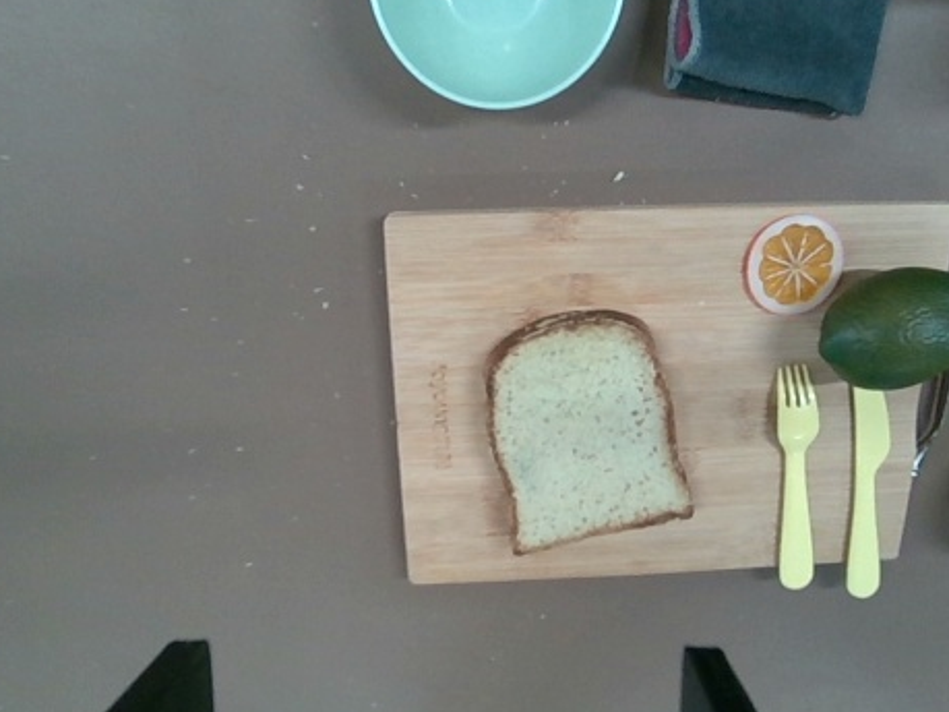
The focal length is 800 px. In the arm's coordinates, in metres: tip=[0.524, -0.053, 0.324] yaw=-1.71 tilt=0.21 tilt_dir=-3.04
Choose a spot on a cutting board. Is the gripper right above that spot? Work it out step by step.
Cutting board: pixel (472, 276)
Where the gripper would land: (455, 309)
Offset right in the picture ≈ 0.011 m
Offset up in the picture ≈ 0.019 m
Picture right, in the arm's axes = (cos(yaw), sin(yaw)) = (cos(-1.71), sin(-1.71)) = (-0.139, -0.990)
Picture up, in the arm's axes = (-sin(yaw), cos(yaw)) = (0.990, -0.139)
Move = offset right × picture right + offset up × picture up = 0.011 × (-0.139, -0.990) + 0.019 × (0.990, -0.139) = (0.017, -0.014) m
Target = tip + move = (0.524, -0.053) + (0.017, -0.014) = (0.541, -0.067) m
Distance to move = √(0.017² + (-0.014)²) = 0.022 m
Lined up (within 0.02 m)? 0.022 ≥ 0.02, so no
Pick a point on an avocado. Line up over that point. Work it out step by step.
Avocado: pixel (904, 323)
Where the gripper would land: (455, 309)
Offset right in the picture ≈ 0.235 m
Offset up in the picture ≈ 0.000 m
Picture right, in the arm's axes = (cos(yaw), sin(yaw)) = (cos(-1.71), sin(-1.71)) = (-0.139, -0.990)
Picture up, in the arm's axes = (-sin(yaw), cos(yaw)) = (0.990, -0.139)
Move = offset right × picture right + offset up × picture up = 0.235 × (-0.139, -0.990) + 0.000 × (0.990, -0.139) = (-0.033, -0.233) m
Target = tip + move = (0.524, -0.053) + (-0.033, -0.233) = (0.491, -0.286) m
Distance to move = √((-0.033)² + (-0.233)²) = 0.235 m
Already lined up (within 0.02 m)? 0.235 ≥ 0.02, so no
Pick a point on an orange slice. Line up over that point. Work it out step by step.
Orange slice: pixel (794, 255)
Where the gripper would land: (455, 309)
Offset right in the picture ≈ 0.194 m
Offset up in the picture ≈ 0.028 m
Picture right, in the arm's axes = (cos(yaw), sin(yaw)) = (cos(-1.71), sin(-1.71)) = (-0.139, -0.990)
Picture up, in the arm's axes = (-sin(yaw), cos(yaw)) = (0.990, -0.139)
Move = offset right × picture right + offset up × picture up = 0.194 × (-0.139, -0.990) + 0.028 × (0.990, -0.139) = (0.001, -0.196) m
Target = tip + move = (0.524, -0.053) + (0.001, -0.196) = (0.525, -0.249) m
Distance to move = √(0.001² + (-0.196)²) = 0.196 m
Already lined up (within 0.02 m)? 0.196 ≥ 0.02, so no
